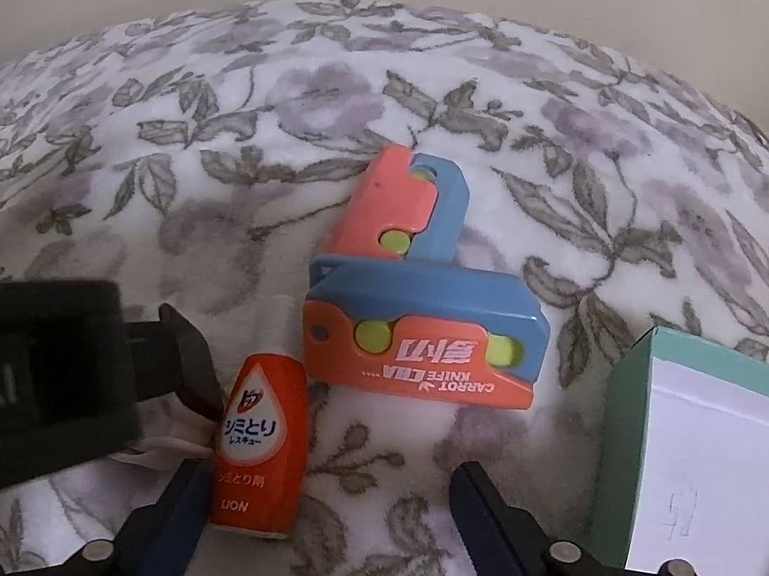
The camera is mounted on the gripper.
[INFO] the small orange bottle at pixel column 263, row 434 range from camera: 0.12m.
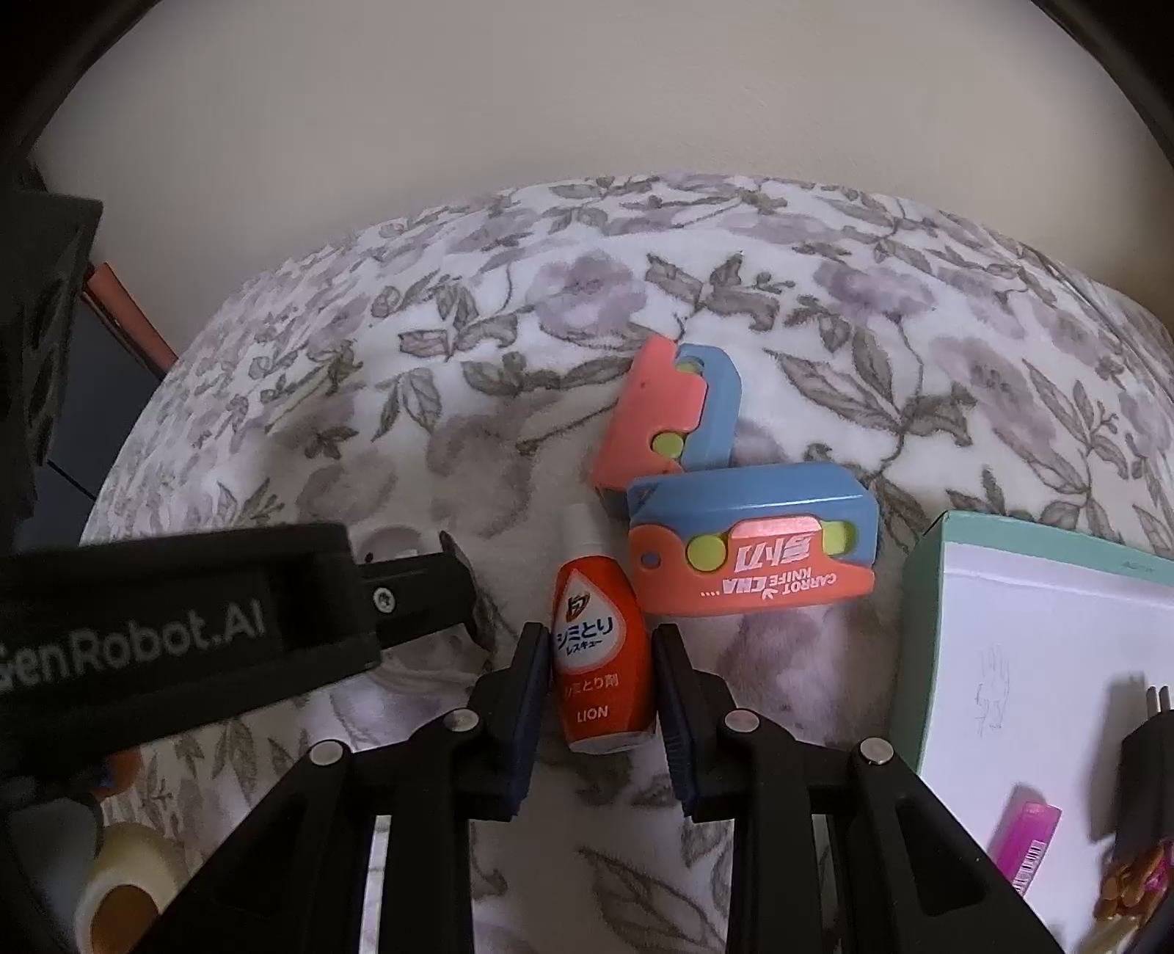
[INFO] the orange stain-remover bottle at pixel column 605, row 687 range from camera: 0.10m.
